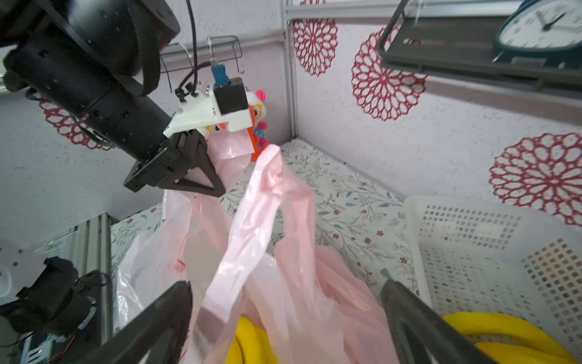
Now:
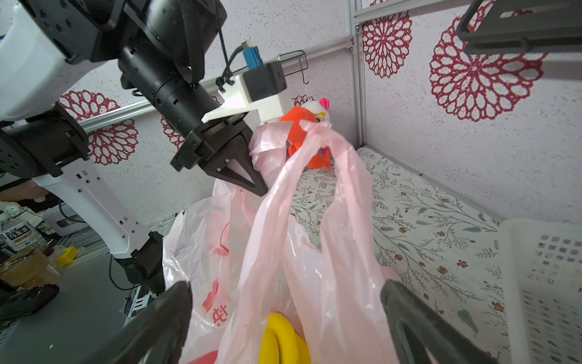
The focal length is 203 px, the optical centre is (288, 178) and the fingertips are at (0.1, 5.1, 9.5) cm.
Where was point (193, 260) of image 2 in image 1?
[154, 281]
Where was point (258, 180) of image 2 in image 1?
[217, 183]
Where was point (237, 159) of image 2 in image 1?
[201, 167]
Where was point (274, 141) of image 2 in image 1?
[242, 148]
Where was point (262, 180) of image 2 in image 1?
[221, 181]
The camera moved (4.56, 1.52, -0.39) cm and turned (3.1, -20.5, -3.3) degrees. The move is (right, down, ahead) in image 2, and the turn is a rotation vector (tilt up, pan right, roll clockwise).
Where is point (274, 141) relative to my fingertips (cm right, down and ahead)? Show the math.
Match in image 1: (242, 148)
Lens distortion: small
Corrected for the turn = (242, 148) rotated by (-3.1, 20.5, 3.3) degrees = (317, 159)
Disparity in x = 317 − 274 = 43 px
Pixels from centre = 317 − 288 = 29 px
Depth = (focal length × move right − pixels from centre × move ahead) / disparity = (203 × 4.56 − 29 × (-0.39)) / 43 = (925.68 − (-11.31)) / 43 = 936.99 / 43 = 21.8 cm
Right of the camera ≈ -1.6 cm
Down from the camera ≈ -3.7 cm
Offset = (right, down, depth) − fingertips = (-1.6, -3.7, 21.8) − (0.1, 5.1, 9.5) = (-1.7, -8.8, 12.3) cm
Between the fingers? no
